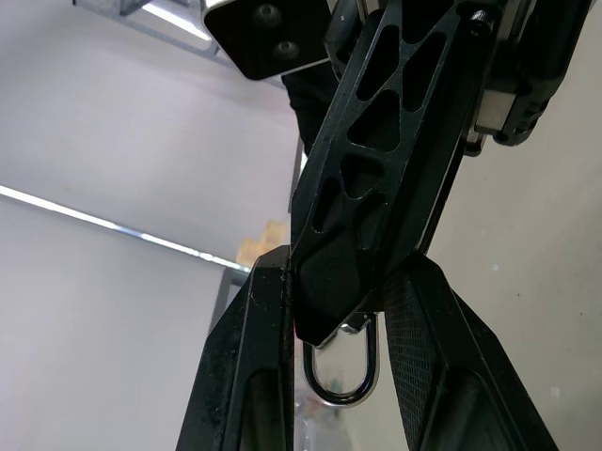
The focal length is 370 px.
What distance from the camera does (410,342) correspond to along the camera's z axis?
0.229ft

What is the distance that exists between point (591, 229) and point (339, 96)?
19.1 cm

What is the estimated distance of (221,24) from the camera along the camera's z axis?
0.401 ft

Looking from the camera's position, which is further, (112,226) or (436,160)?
(112,226)

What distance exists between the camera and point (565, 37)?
0.086m

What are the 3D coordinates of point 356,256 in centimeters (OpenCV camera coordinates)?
(1.1, 0.6, 7.5)

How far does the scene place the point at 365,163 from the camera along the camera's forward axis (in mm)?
78

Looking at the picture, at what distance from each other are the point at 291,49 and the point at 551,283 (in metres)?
0.195

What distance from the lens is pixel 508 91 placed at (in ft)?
0.309

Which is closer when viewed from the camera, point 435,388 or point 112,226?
point 435,388

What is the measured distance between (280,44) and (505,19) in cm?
7.8

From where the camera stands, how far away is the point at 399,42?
82mm

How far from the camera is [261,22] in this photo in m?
0.125

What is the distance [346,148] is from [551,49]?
0.185 ft

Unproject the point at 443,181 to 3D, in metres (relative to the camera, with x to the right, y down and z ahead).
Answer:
(0.033, -0.010, 0.084)

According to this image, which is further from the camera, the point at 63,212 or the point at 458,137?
the point at 63,212

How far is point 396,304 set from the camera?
0.252 ft
